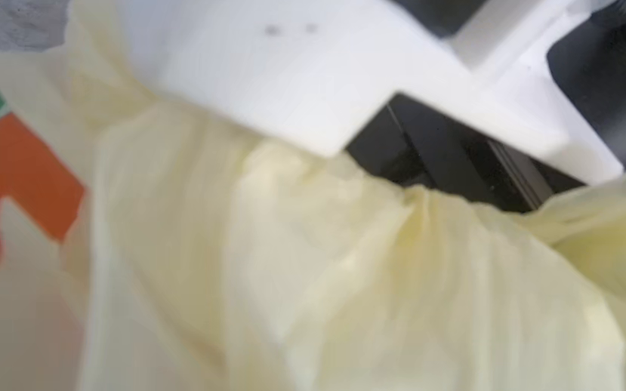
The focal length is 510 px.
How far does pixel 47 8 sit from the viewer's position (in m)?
0.369

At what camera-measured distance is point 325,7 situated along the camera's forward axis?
48 mm

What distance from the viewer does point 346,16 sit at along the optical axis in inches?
1.94

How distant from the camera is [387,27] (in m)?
0.050

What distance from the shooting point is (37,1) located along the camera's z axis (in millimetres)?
371

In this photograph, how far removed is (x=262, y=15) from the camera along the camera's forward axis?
4.9 centimetres

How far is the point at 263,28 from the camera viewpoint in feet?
0.163
